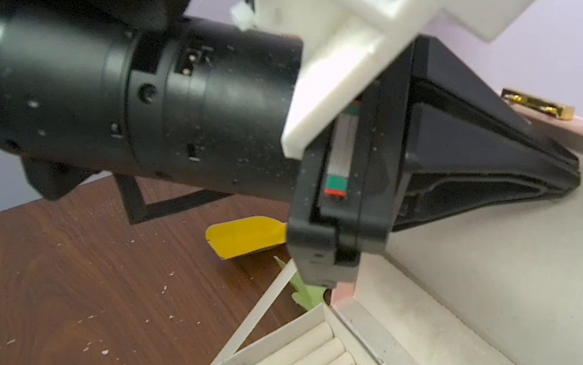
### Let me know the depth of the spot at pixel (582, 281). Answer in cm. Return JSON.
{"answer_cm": 15}

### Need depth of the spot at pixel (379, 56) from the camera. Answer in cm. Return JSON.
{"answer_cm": 9}

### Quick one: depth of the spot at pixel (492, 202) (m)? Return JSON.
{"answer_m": 0.15}

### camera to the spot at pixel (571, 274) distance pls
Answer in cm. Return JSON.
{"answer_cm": 15}

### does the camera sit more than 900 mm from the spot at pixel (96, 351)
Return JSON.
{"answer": false}

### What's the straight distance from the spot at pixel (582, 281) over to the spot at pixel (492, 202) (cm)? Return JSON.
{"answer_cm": 6}

